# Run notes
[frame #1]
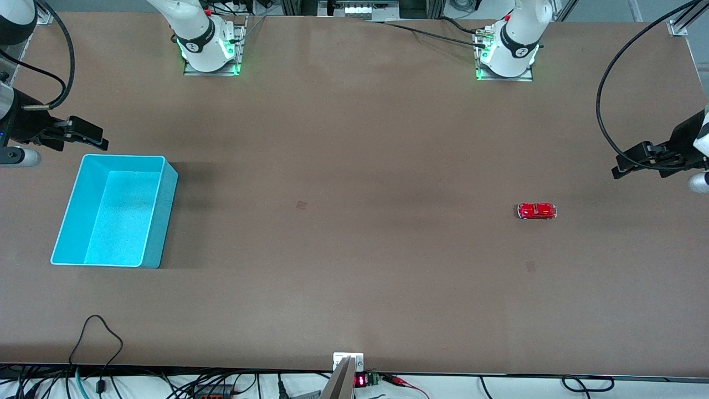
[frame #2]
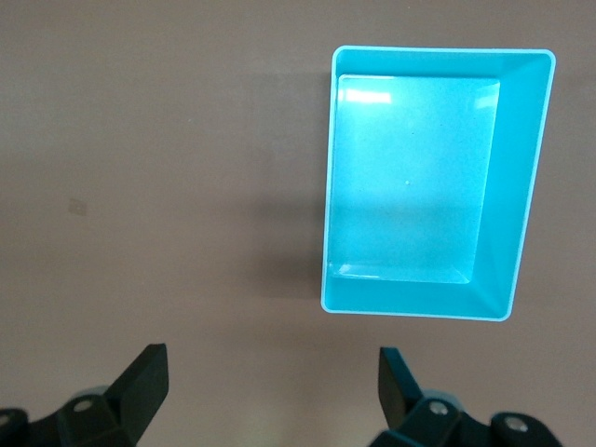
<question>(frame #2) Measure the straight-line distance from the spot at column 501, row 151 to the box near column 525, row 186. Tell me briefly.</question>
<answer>About 7.6 centimetres.</answer>
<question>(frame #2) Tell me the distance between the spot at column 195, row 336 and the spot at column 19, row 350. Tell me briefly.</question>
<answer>About 32.1 centimetres.</answer>
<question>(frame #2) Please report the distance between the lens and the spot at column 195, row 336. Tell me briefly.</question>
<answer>Close to 59.7 centimetres.</answer>
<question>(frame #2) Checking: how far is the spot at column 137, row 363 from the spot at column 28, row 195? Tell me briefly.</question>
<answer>About 57.8 centimetres, straight-line.</answer>
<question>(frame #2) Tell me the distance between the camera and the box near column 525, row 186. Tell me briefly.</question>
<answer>Around 42.5 centimetres.</answer>
